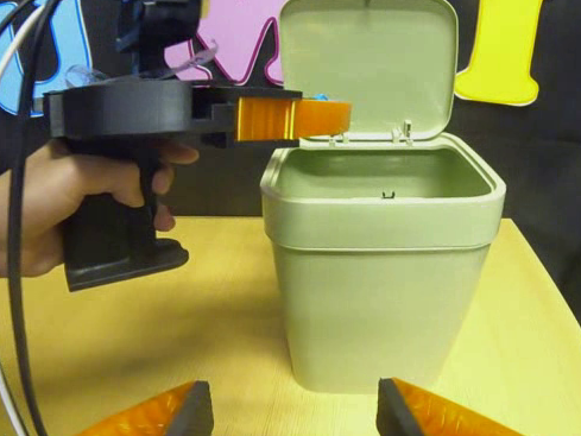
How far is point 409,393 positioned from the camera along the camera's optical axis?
128 mm

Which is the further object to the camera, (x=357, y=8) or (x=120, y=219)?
(x=357, y=8)

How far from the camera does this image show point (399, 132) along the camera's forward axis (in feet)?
1.37

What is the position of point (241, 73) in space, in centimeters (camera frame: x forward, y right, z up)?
(56.4, -7.7, 26.1)

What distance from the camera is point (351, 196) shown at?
0.49 metres

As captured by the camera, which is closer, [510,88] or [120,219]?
[120,219]

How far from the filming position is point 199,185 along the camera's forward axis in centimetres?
76.8

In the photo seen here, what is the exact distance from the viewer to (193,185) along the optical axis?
2.527 ft

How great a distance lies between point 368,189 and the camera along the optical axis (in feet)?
1.57

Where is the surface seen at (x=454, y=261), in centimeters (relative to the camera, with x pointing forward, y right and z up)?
(28.0, 12.9, -3.9)

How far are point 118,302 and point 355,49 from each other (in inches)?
21.77

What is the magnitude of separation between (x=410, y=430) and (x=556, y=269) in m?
0.88

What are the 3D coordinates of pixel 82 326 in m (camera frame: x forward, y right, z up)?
(0.529, -0.336, -0.196)

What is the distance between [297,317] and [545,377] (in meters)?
0.33

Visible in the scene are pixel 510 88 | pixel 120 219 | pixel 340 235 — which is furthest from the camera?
pixel 510 88

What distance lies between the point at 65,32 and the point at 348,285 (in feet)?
2.15

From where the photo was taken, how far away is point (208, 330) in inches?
20.16

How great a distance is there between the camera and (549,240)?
0.70 meters

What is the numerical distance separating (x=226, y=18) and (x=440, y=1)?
12.93 inches

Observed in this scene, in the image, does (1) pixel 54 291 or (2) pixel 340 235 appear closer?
(2) pixel 340 235

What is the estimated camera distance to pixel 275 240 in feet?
0.98

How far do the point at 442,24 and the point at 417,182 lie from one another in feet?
0.73

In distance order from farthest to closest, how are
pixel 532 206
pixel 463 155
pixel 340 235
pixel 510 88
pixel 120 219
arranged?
1. pixel 532 206
2. pixel 510 88
3. pixel 463 155
4. pixel 340 235
5. pixel 120 219
